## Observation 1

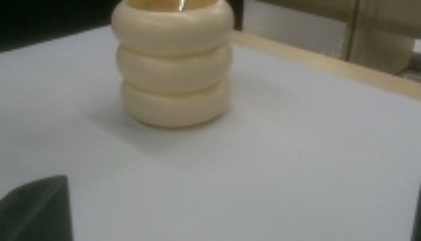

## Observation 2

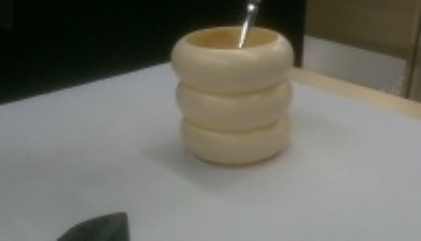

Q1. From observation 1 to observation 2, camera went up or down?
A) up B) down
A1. A

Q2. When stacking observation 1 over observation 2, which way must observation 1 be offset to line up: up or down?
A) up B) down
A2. B

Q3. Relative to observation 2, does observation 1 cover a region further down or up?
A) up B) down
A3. B

